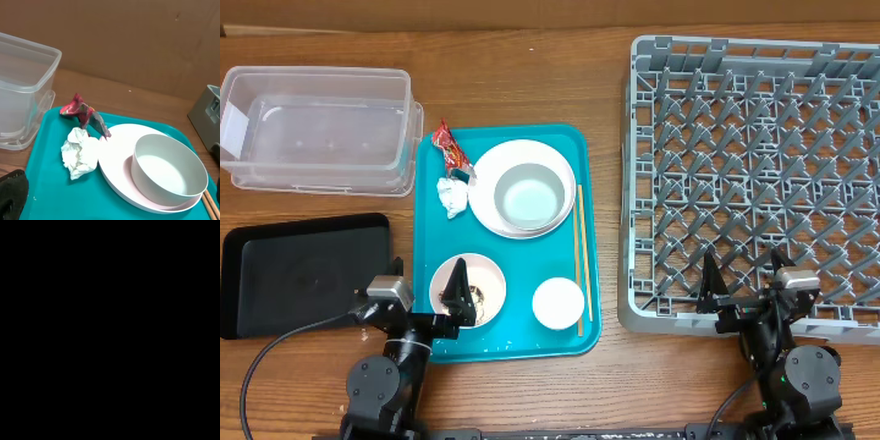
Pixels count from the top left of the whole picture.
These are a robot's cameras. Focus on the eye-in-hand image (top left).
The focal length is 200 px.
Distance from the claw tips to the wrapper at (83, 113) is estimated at 236 mm.
